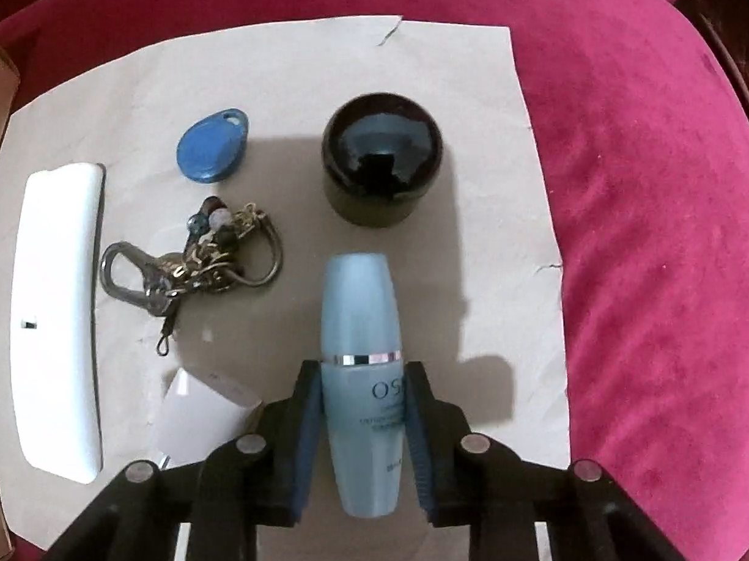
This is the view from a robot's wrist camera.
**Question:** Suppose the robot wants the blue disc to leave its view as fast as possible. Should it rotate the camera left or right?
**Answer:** right

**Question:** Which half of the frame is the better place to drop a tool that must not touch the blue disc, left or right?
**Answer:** right

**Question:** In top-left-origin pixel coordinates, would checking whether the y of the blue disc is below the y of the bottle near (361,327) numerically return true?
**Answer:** yes

